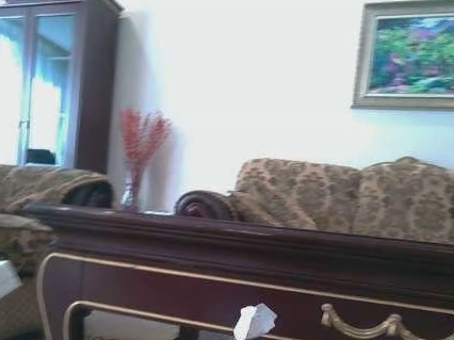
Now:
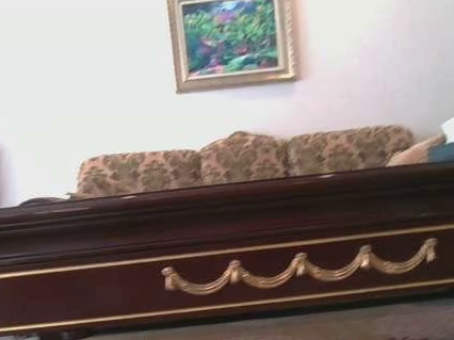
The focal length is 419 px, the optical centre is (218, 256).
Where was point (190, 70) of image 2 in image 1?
[370, 87]
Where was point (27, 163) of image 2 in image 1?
[196, 153]
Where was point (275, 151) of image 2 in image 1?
[445, 185]
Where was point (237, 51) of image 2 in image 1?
[426, 72]
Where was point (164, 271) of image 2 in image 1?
[324, 306]
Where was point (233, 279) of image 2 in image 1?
[390, 332]
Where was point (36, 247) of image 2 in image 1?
[215, 257]
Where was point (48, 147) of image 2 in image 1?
[217, 142]
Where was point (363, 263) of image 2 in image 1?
out of view
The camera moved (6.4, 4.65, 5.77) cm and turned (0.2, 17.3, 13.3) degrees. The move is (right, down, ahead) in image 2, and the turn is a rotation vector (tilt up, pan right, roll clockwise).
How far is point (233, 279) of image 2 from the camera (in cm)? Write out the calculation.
Same point in image 1: (390, 332)
Lens distortion: small
Without the rotation = (390, 332) rotated by (-0.2, -17.3, -13.3) degrees = (268, 303)
Parallax in x = 268 − 233 = 35 px
Pixels from centre = 268 − 218 = 50 px
Depth = (focal length × move right − pixels from centre × move ahead) ÷ parallax = (419 × 6.4 − 50 × 5.77) ÷ 35 = (2681.6 − 288.5) ÷ 35 = 2393.1 ÷ 35 = 68.4 cm
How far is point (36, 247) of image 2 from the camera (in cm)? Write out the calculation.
Same point in image 1: (215, 257)
Lens distortion: small
Without the rotation = (215, 257) rotated by (-0.2, -17.3, -13.3) degrees = (86, 274)
Parallax in x = 86 − 36 = 50 px
Pixels from centre = 86 − 218 = -132 px
Depth = (focal length × move right − pixels from centre × move ahead) ÷ parallax = (419 × 6.4 − (-132) × 5.77) ÷ 50 = (2681.6 − (-761.64)) ÷ 50 = 3443.24 ÷ 50 = 68.9 cm
